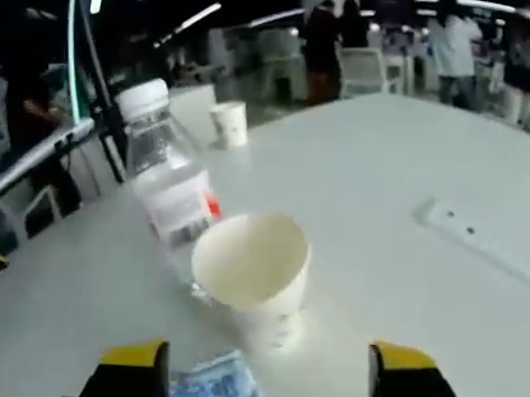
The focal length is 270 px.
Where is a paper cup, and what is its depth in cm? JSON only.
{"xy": [228, 115], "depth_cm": 47.0}
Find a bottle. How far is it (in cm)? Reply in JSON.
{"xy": [168, 177], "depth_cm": 15.7}
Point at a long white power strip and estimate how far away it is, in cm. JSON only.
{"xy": [451, 222], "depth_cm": 24.6}
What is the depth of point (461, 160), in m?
0.349
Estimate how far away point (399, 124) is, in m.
0.509
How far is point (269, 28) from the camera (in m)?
3.677
